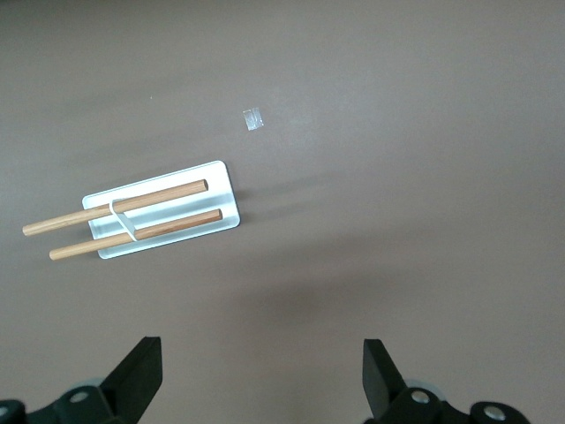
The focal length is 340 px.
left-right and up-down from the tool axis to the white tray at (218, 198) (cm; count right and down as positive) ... (-9.3, -5.7)
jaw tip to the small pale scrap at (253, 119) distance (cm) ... 41.1
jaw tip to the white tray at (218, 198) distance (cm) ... 38.6
